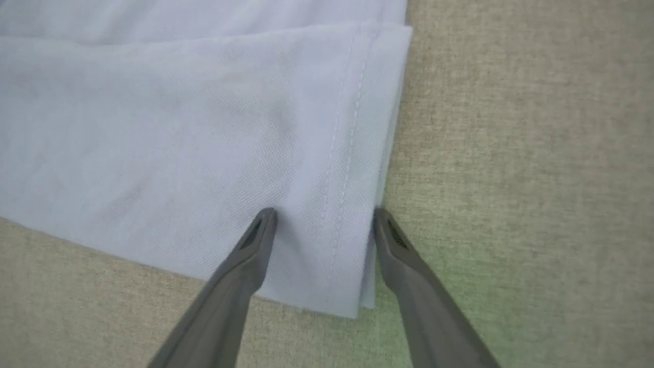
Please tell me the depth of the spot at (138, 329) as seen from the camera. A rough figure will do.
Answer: 0.11 meters
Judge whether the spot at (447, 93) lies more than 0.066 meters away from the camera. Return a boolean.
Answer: true
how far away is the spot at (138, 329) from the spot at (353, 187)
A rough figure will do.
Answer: 0.12 meters
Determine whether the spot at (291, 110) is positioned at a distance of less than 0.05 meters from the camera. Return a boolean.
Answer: false
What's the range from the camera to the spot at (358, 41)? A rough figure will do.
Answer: 0.09 meters
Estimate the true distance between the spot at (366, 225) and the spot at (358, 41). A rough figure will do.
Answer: 0.07 meters
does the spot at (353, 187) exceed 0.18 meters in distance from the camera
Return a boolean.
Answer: false
